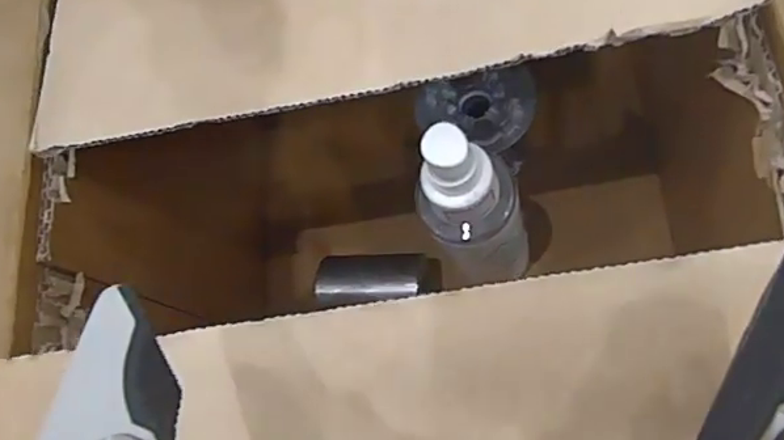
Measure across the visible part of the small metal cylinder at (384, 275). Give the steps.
True size ≈ 6.2 cm
Edges: (314, 283), (440, 269)
Size in pixels = √((440 − 314)² + (283 − 269)²) = 127 px
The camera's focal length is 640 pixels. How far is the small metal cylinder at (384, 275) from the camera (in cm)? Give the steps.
Distance = focal length × true size ÷ size in pixels = 640 × 6.2 ÷ 127 = 31.2 cm
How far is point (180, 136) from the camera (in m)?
0.274
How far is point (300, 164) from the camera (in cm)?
35.9
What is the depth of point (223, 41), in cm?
20.4
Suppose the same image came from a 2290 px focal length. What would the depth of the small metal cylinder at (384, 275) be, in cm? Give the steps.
Distance = focal length × true size ÷ size in pixels = 2290 × 6.2 ÷ 127 = 111.8 cm
